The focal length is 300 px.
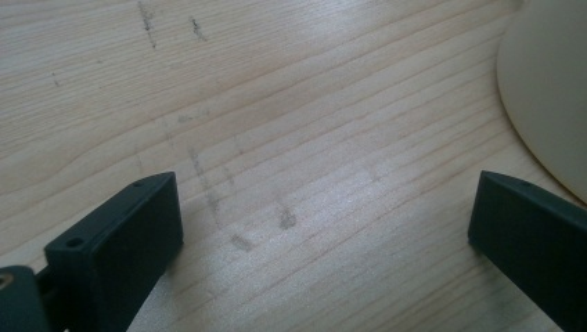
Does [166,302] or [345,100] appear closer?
[166,302]

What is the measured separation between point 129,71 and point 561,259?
0.517ft

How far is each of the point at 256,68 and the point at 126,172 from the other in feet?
0.22

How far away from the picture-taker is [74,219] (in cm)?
10.4

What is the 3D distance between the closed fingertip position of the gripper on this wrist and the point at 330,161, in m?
0.01

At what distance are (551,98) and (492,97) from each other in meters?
0.02

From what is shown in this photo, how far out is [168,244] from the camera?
80 mm

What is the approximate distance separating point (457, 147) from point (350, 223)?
0.175 ft

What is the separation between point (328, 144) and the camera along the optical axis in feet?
0.38

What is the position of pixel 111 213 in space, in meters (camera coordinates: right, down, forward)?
(-0.039, 0.010, 0.064)

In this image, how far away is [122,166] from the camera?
0.11 metres

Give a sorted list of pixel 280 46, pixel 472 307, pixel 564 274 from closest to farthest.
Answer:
pixel 564 274, pixel 472 307, pixel 280 46

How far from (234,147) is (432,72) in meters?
0.09

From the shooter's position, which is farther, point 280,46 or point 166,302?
point 280,46

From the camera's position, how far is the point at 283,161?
114mm

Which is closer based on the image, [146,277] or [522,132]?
[146,277]

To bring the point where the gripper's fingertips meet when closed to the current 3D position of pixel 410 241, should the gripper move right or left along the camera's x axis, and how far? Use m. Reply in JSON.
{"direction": "right", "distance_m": 0.030}

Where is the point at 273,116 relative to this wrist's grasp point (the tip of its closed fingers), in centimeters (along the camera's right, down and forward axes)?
(-1.8, -2.7, 0.8)

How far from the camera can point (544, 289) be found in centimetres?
6.6

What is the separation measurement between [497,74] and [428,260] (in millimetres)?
90

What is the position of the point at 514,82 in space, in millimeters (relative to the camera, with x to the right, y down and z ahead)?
(89, -34, 120)

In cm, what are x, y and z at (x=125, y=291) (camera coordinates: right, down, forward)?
(-3.5, 2.6, 6.2)

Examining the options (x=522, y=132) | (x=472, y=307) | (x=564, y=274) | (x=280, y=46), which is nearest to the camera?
(x=564, y=274)

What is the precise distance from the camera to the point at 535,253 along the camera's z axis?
0.07 meters

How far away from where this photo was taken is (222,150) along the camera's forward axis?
116mm

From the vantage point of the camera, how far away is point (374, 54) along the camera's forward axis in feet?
0.45

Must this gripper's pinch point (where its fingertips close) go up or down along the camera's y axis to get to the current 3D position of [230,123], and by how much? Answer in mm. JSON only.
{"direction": "up", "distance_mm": 24}
